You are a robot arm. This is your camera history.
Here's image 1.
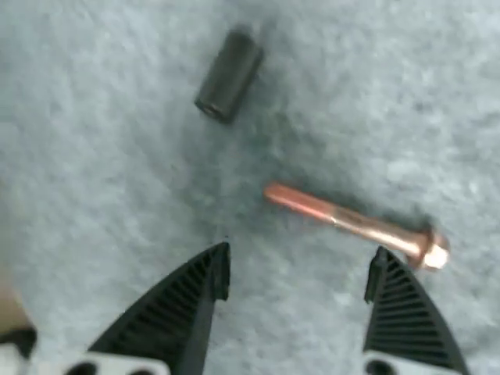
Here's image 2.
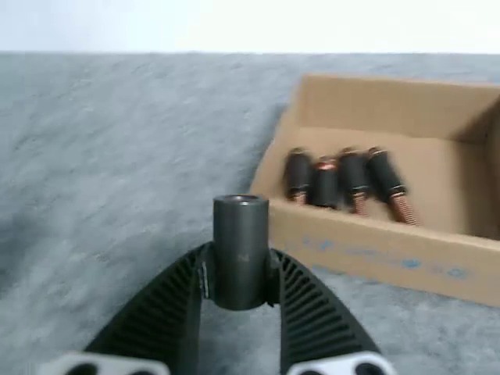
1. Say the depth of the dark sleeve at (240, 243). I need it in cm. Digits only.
11.8
